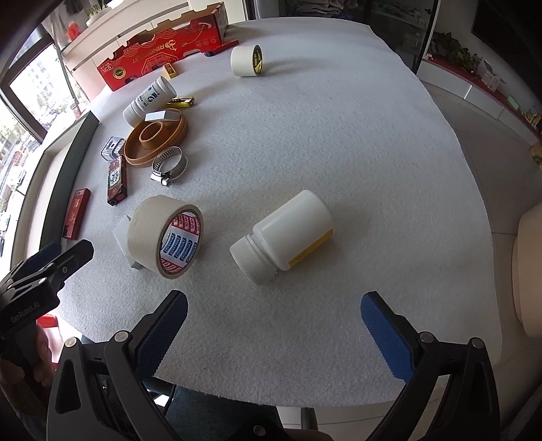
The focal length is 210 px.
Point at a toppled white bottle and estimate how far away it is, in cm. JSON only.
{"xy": [284, 237], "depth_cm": 11.9}
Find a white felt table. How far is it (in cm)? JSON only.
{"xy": [338, 135], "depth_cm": 18.3}
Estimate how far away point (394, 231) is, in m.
0.148
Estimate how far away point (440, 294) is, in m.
0.126
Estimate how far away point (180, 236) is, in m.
0.155
